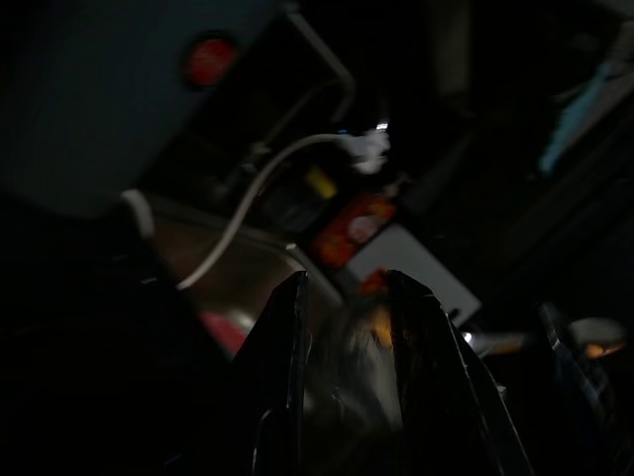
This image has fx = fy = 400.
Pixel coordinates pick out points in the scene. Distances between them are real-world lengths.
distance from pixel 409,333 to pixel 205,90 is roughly 10.2 inches
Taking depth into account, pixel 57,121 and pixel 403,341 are 10.4 inches apart.
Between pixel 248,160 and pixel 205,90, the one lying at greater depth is pixel 248,160.
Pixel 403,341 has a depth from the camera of 3.2 inches.
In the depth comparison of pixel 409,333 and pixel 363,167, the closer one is pixel 409,333.
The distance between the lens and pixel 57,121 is 9.7 inches.
